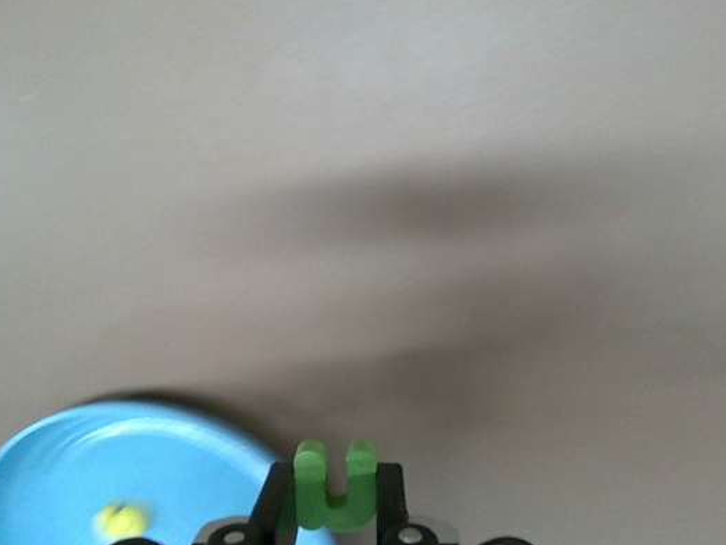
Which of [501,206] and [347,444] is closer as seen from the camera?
[501,206]

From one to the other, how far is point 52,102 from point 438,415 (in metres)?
0.23

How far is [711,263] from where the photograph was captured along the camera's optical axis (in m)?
0.23

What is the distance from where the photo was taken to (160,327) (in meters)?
0.26

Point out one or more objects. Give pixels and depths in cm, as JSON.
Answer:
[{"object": "blue plate", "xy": [59, 465], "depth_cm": 28.2}]

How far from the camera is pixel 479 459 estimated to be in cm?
26.4

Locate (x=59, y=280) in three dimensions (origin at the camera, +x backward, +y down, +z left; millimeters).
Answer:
(-263, 4, 148)

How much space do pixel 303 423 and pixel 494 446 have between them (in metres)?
0.10

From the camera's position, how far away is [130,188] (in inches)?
9.74

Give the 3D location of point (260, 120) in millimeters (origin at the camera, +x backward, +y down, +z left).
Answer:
(-233, -65, 44)

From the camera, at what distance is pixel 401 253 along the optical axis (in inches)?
9.50

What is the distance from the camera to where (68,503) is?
0.951 ft

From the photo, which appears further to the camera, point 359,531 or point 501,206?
point 359,531

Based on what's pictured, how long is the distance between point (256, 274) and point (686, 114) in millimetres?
193

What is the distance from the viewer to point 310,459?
144mm

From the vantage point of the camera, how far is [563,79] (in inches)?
8.50

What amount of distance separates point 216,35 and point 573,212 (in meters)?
0.17

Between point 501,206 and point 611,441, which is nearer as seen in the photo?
point 501,206
